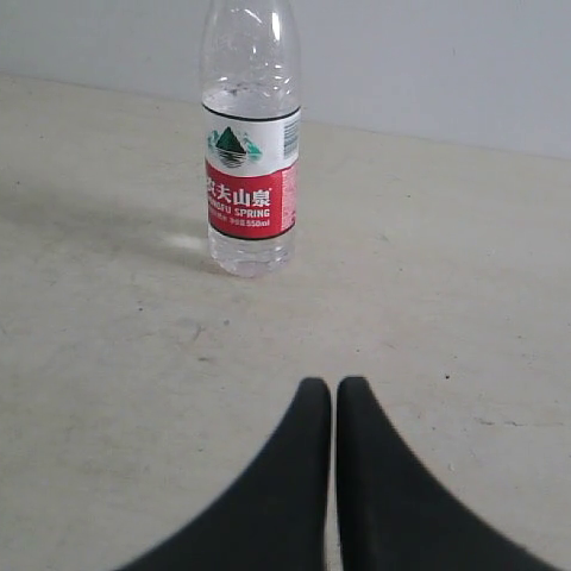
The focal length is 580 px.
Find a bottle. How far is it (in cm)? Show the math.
Location: (250, 48)
Edges: (206, 138), (297, 138)
Size in the image = 297 − 206 = 91 px
Real size ≈ 5.8 cm
Depth = focal length × real size ÷ size in the image = 580 × 5.8 ÷ 91 = 37.0 cm
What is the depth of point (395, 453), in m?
0.086
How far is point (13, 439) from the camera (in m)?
0.311
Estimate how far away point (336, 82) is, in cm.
65.1
